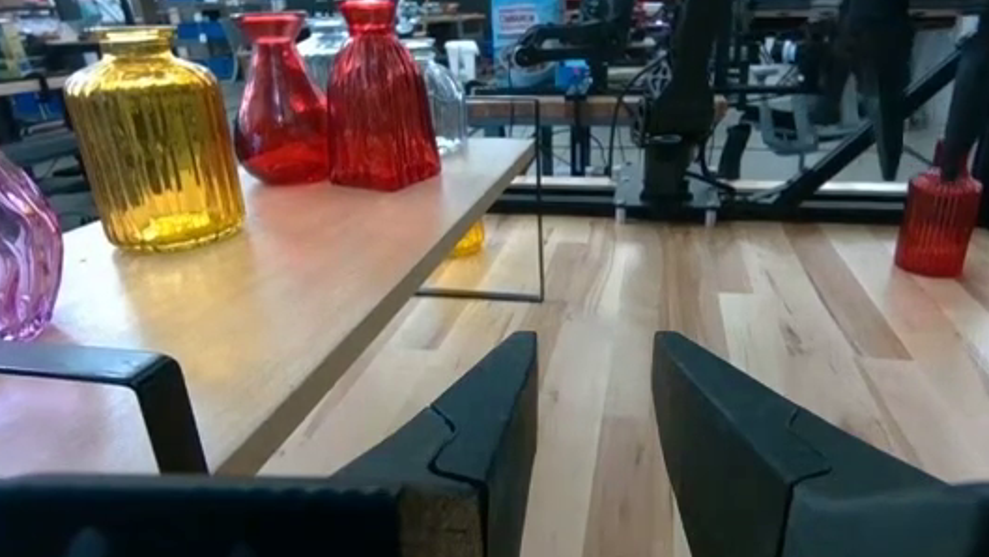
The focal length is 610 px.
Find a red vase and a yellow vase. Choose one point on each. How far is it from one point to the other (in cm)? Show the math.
Red vase: at (384, 157), depth ≈ 36.2 cm
Yellow vase: at (143, 98), depth ≈ 24.8 cm
Difference across the image ≈ 7.0 cm
Depth difference = 36.2 - 24.8 = 11.4 cm
Straight-line distance = √(difference across the image² + depth difference²) = √(7.0² + 11.4²) = 13.4 cm
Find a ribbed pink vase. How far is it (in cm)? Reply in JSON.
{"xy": [2, 221], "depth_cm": 18.9}
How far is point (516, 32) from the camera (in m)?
2.014
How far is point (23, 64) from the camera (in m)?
3.121
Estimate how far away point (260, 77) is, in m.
0.362
